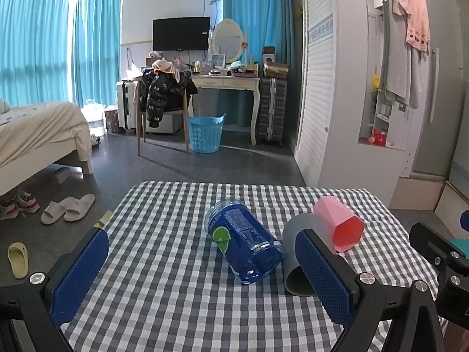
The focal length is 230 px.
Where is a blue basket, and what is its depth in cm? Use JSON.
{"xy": [204, 131], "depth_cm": 208.7}
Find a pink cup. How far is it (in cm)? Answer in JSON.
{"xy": [346, 228], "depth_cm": 29.0}
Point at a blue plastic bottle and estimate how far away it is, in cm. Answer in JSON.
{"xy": [253, 253], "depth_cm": 24.1}
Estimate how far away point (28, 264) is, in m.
0.785
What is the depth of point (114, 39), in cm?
285.0
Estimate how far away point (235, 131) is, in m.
2.787
